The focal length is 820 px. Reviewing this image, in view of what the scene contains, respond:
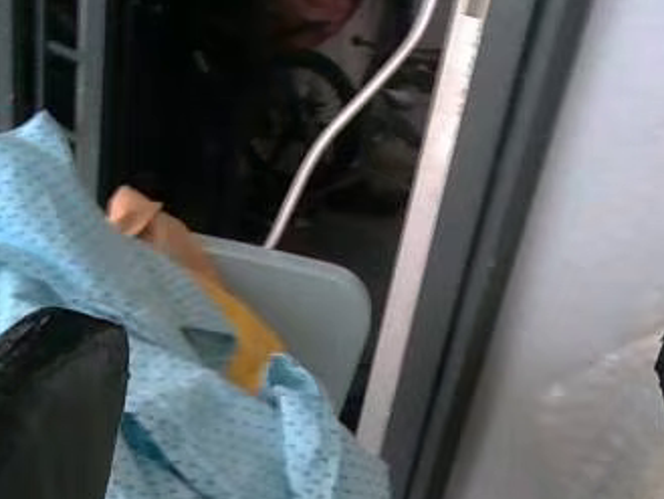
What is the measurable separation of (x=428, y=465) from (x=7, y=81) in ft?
2.643

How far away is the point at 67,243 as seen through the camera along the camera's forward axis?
0.394m

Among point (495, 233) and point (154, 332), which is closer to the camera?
point (154, 332)

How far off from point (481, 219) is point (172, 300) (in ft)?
1.522

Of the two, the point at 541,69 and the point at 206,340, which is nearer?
the point at 206,340

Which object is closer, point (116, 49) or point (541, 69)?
point (541, 69)

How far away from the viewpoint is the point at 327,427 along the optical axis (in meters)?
0.342

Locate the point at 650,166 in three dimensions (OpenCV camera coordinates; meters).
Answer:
(0.287, -0.074, 0.742)

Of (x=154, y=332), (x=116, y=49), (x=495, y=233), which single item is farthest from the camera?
(x=116, y=49)

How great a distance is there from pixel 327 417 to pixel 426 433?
1.898ft

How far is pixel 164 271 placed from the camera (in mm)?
447

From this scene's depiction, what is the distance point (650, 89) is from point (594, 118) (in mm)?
55

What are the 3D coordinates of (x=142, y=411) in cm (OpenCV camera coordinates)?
(-7.6, 6.4, 32.2)

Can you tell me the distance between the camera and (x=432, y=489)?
904mm

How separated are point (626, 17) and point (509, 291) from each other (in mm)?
282

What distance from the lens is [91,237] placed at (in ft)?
1.337

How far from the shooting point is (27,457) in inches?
2.80

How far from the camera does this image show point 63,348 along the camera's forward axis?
85 mm

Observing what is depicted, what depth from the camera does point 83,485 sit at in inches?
3.50

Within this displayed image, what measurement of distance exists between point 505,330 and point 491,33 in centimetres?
29.6

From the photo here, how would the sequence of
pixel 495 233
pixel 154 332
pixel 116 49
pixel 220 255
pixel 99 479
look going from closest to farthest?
pixel 99 479, pixel 154 332, pixel 220 255, pixel 495 233, pixel 116 49

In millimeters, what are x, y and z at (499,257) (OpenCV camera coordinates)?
(167, 9, 825)

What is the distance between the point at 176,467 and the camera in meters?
0.318
